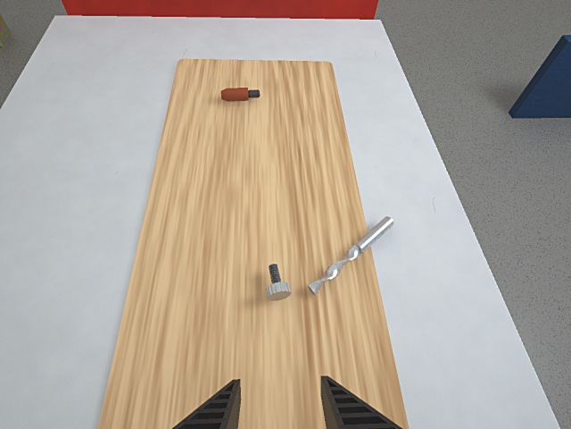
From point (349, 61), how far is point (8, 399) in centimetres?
51.0

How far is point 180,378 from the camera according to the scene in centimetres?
25.3

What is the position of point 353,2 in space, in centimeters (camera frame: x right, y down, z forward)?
(11.7, -36.2, 60.2)

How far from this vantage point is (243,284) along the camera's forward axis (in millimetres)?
296

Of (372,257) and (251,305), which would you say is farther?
(372,257)

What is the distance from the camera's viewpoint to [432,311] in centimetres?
29.3

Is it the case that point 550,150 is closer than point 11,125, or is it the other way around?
point 11,125

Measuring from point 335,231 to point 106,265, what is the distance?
204 mm

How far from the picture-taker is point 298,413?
0.801 feet

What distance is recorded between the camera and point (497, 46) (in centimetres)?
213.7

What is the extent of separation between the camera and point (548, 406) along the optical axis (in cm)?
25.6

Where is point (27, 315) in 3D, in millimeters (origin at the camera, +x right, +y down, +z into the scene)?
(-202, 79, 275)

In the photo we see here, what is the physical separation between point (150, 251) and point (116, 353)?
3.37 inches

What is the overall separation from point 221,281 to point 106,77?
327 millimetres

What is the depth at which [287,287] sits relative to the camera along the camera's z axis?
0.917 ft

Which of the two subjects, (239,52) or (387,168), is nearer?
(387,168)

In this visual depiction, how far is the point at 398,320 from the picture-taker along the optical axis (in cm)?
28.7
